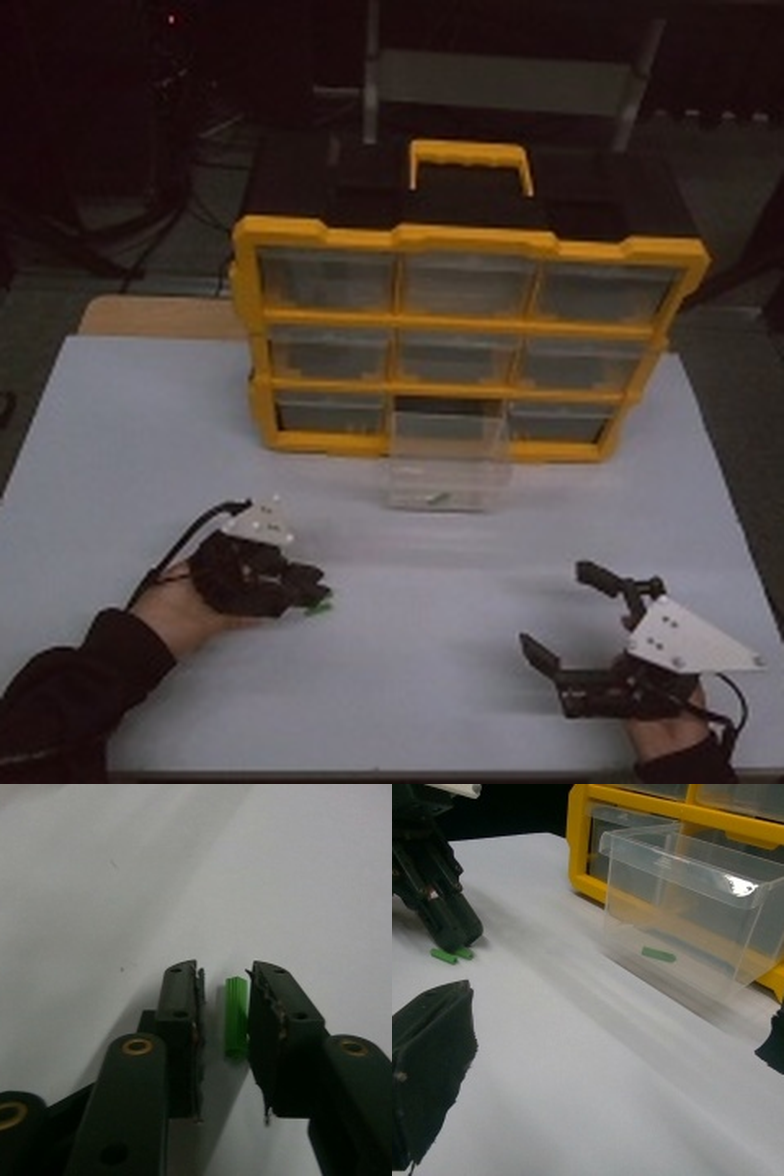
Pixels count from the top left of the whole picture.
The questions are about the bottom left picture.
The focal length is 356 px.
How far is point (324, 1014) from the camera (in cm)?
12.2
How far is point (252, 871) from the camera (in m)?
0.14
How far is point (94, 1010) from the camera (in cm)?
10.8
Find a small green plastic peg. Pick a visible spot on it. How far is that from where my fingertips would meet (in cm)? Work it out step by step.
Where the fingertips would meet: pixel (221, 1004), depth ≈ 11.4 cm
Small green plastic peg: pixel (237, 1018), depth ≈ 9.5 cm
Ahead = object depth - fingertip depth = 9.5 - 11.4 = -1.9 cm
Right of the fingertips ≈ 0.3 cm
Down from the fingertips ≈ 0.3 cm
Straight-line distance = √(ahead² + right² + down²) = √((-1.9)² + 0.3² + 0.3²) = 1.9 cm
